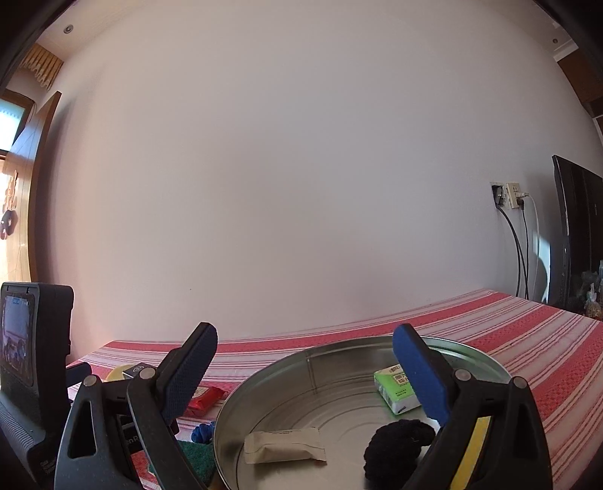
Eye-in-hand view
Operator: what depth is pixel <303, 363> at
A rough figure will do. Reply in plain English.
Robot: 0.28 m from the camera.
Operator: Please tell me the depth of pixel <405, 204> as seen from the camera. A rough figure will do. Reply in plain English.
Robot: Its depth is about 0.51 m.
Operator: What distance is pixel <493, 227> from the camera at? A rough figure will do. Reply in plain English.
Robot: It's roughly 0.52 m from the lens.
